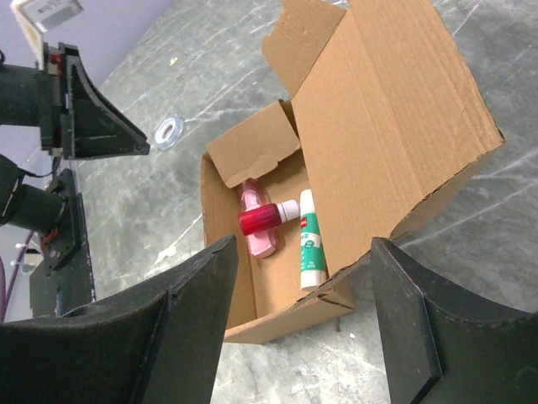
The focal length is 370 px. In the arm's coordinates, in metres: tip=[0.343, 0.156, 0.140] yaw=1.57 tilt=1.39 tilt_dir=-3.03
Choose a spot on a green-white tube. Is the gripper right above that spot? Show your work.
Green-white tube: pixel (311, 241)
Where the gripper would land: (406, 305)
Gap right in the picture ≈ -0.064 m
Gap up in the picture ≈ 0.053 m
Picture right, in the arm's axes = (cos(yaw), sin(yaw)) = (cos(1.57), sin(1.57)) = (0.001, 1.000)
Picture up, in the arm's axes = (-sin(yaw), cos(yaw)) = (-1.000, 0.001)
Move = gap right · picture right + gap up · picture up = -0.064 · (0.001, 1.000) + 0.053 · (-1.000, 0.001) = (-0.053, -0.064) m
New position = tip + move = (0.343, 0.156) + (-0.053, -0.064) = (0.290, 0.092) m
Distance to move = √((-0.053)² + (-0.064)²) = 0.083 m
Lined up (within 0.02 m)? 0.083 ≥ 0.02, so no
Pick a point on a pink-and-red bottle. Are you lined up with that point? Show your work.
Pink-and-red bottle: pixel (256, 221)
Where the gripper would land: (406, 305)
Gap right in the picture ≈ -0.112 m
Gap up in the picture ≈ 0.076 m
Picture right, in the arm's axes = (cos(yaw), sin(yaw)) = (cos(1.57), sin(1.57)) = (0.001, 1.000)
Picture up, in the arm's axes = (-sin(yaw), cos(yaw)) = (-1.000, 0.001)
Move = gap right · picture right + gap up · picture up = -0.112 · (0.001, 1.000) + 0.076 · (-1.000, 0.001) = (-0.076, -0.112) m
New position = tip + move = (0.343, 0.156) + (-0.076, -0.112) = (0.267, 0.044) m
Distance to move = √((-0.076)² + (-0.112)²) = 0.135 m
Lined up (within 0.02 m)? 0.135 ≥ 0.02, so no
